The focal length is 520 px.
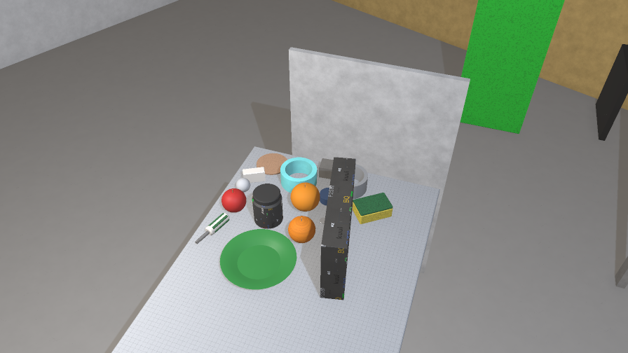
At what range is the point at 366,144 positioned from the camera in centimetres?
187.0

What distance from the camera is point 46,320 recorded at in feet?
6.721

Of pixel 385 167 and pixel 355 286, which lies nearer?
pixel 355 286

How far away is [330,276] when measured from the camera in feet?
3.707

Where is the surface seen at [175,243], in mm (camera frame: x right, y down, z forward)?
(-628, 304, 2343)

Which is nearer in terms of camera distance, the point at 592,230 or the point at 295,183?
the point at 295,183

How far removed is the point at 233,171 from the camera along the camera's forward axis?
2.706 m

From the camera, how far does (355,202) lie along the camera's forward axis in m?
1.363

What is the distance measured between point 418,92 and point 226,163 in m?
1.370

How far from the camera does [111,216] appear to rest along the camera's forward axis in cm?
246.4

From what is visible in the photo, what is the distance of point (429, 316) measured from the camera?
206.6 centimetres

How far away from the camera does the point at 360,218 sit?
1.344 m

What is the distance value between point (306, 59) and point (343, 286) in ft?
2.825

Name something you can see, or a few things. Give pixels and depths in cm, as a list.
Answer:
- jar [267, 206]: 128.8 cm
- block [254, 174]: 145.7 cm
- sponge [372, 208]: 134.8 cm

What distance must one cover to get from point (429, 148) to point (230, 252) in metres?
0.845

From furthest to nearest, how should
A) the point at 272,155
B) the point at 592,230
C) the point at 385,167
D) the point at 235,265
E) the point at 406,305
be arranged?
the point at 592,230, the point at 385,167, the point at 272,155, the point at 235,265, the point at 406,305

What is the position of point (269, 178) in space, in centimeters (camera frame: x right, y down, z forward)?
(-12.8, 0.7, 148.8)

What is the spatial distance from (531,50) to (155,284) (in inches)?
83.56
